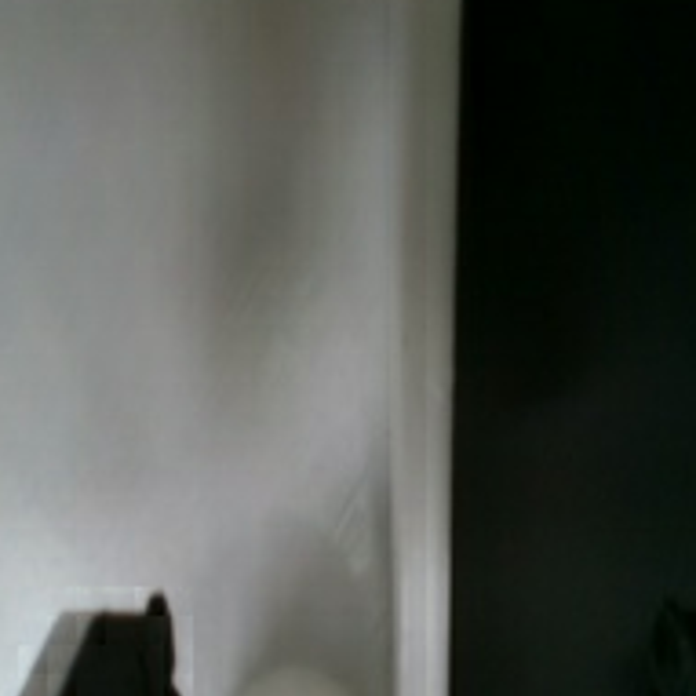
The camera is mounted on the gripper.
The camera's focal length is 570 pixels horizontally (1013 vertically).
> For the log: distance between the point at <322, 402> and the point at <439, 577> in centimetres? Leave out the unit.
3.1
> How far away from the viewer does the point at <657, 584> sit in centimetres? Leave out the unit.
11.2
> Distance of the point at <646, 253> from the lens in centimetres? Leave out the unit.
9.9
